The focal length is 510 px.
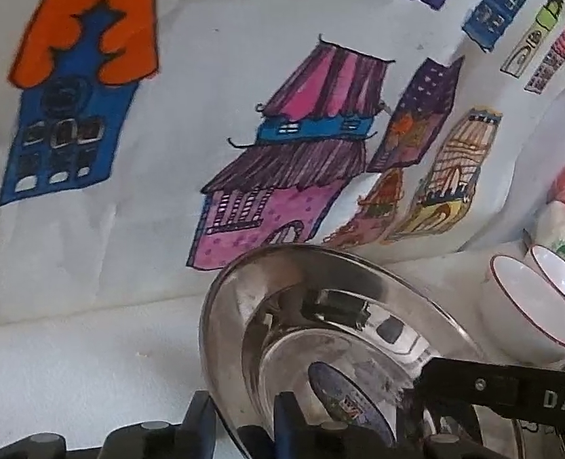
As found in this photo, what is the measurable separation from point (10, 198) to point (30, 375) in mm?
61

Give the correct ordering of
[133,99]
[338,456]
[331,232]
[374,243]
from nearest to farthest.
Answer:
[338,456] < [133,99] < [331,232] < [374,243]

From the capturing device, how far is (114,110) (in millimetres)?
143

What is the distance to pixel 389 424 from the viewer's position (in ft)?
0.653

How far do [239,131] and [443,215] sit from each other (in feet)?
0.645

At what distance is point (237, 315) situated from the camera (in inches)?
7.56

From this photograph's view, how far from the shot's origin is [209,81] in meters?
0.156

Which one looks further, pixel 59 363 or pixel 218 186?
pixel 218 186

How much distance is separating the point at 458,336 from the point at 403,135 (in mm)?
103

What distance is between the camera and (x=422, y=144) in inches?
10.38

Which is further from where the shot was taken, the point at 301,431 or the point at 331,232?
the point at 331,232

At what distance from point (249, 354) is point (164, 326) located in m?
0.039

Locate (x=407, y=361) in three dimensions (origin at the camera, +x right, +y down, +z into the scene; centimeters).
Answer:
(6.0, 6.1, 22.8)

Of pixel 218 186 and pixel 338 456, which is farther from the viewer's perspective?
pixel 218 186

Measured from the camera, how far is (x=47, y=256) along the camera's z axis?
0.160 metres

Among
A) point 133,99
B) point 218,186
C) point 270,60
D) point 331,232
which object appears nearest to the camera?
point 133,99

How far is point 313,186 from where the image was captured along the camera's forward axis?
23.0cm

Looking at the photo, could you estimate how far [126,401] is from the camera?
0.163m

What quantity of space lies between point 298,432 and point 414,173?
0.198 metres

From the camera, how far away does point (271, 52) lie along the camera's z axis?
0.163m

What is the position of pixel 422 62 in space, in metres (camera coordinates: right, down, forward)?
(0.063, -0.075, 0.212)

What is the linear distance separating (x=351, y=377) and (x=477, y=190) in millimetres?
200

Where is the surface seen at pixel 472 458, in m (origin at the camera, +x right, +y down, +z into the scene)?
(0.037, 0.042, 0.084)
